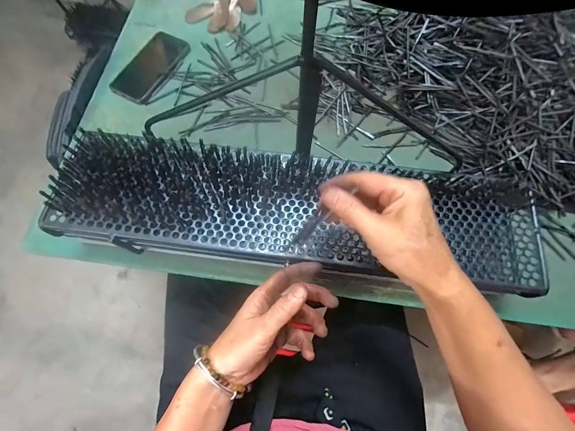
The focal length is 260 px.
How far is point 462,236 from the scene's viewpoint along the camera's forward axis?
0.32 m

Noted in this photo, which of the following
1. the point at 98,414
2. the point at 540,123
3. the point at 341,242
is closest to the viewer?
the point at 341,242

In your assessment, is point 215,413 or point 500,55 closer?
point 215,413

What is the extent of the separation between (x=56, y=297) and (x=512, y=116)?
1440mm

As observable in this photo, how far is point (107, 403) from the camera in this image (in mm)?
871

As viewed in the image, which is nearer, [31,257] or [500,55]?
[500,55]

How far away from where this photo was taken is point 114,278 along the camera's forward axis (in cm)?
97.2

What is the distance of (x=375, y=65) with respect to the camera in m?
0.51

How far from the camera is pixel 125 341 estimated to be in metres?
0.94

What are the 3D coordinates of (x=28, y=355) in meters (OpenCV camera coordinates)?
(-0.883, 0.475, 0.900)

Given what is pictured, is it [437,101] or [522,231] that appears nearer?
[522,231]

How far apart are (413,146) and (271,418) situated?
1.534ft

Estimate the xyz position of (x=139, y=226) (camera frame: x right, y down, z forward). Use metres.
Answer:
(-0.181, 0.013, 0.322)

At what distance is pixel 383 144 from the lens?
46.0 centimetres

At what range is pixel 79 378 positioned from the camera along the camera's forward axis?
885mm

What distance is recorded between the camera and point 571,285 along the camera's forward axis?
393mm

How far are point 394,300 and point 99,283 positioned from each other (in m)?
1.07

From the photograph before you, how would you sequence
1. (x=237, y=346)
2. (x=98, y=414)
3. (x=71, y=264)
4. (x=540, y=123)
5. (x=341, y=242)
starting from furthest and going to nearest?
(x=71, y=264), (x=98, y=414), (x=540, y=123), (x=341, y=242), (x=237, y=346)

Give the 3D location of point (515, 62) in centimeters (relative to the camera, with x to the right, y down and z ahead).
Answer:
(37.4, -25.2, 43.3)

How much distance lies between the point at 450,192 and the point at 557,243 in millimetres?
231

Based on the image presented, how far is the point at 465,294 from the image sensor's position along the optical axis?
20.2 cm

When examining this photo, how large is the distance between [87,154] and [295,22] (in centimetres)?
48.8

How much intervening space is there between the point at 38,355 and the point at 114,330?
0.25 meters
